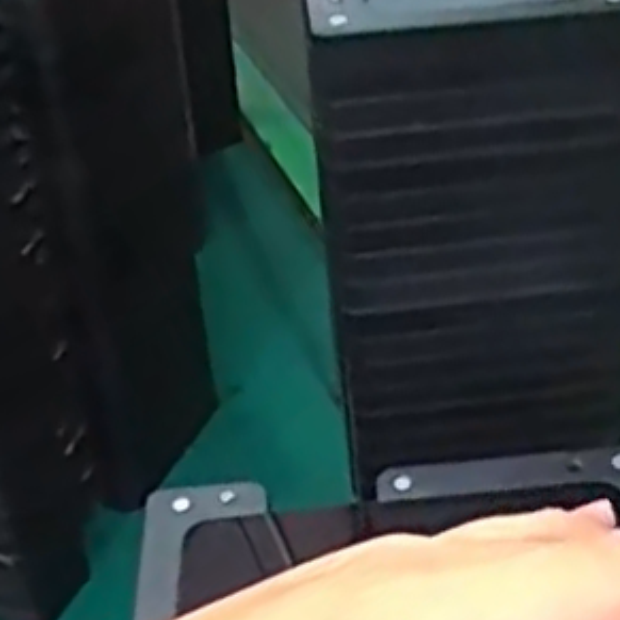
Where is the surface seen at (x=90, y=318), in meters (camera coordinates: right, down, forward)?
(-0.103, 0.004, 0.613)

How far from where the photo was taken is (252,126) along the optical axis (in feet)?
3.548

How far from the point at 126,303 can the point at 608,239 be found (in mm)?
265

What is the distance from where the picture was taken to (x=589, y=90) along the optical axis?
0.430 metres

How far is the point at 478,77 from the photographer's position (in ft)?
1.406

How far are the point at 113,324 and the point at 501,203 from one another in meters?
0.250

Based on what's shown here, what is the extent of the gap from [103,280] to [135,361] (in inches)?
2.18

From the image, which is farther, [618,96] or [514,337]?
[514,337]

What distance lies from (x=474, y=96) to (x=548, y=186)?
44 millimetres

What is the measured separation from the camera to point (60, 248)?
1.904 ft

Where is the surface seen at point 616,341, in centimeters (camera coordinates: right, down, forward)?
(12.0, 1.2, 48.5)

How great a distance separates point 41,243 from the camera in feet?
1.847

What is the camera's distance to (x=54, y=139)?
21.26 inches

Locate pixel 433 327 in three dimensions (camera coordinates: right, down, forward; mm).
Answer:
(47, 6, 472)

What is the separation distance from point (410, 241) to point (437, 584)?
24.9 cm

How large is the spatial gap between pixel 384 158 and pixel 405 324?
67mm

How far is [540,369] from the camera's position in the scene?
1.592 ft

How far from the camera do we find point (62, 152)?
54.8 cm

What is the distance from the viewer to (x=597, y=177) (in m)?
0.446
